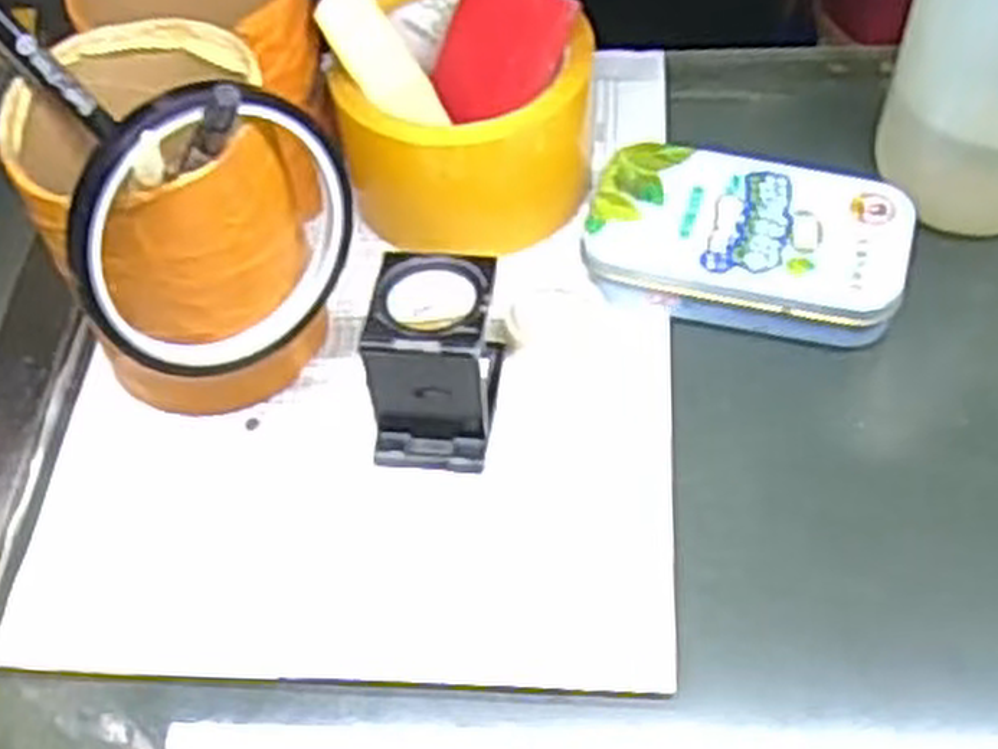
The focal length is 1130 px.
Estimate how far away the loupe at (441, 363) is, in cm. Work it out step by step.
Edges: (431, 256), (431, 469)
Real size: about 7.0 cm
Apparent size = 469 - 256 = 213 px
Depth = focal length * real size / apparent size = 1130 * 7.0 / 213 = 37.1 cm
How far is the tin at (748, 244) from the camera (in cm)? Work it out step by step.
Edges: (584, 215), (908, 274)
Real size: about 11.7 cm
Apparent size = sqrt((908 - 584)^2 + (274 - 215)^2) = 329 px
Depth = focal length * real size / apparent size = 1130 * 11.7 / 329 = 40.2 cm
